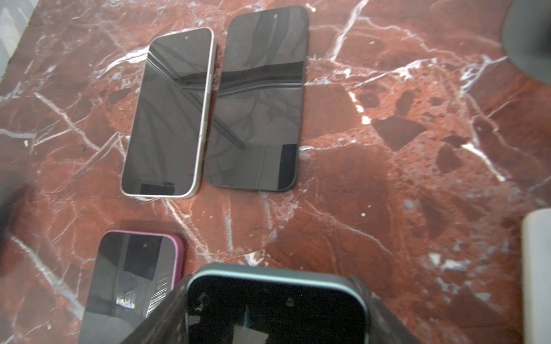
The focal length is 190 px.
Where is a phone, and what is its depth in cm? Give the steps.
Pixel: (163, 162)
Opposite edges: (158, 196), (179, 32)
Apparent size = √((179 − 158)² + (196 − 32)²) = 165 px
Real size ≈ 14.8 cm
Depth = focal length × real size ÷ apparent size = 190 × 14.8 ÷ 165 = 17.0 cm
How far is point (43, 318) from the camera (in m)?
0.158
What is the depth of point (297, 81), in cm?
14.9
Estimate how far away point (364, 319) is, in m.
0.065
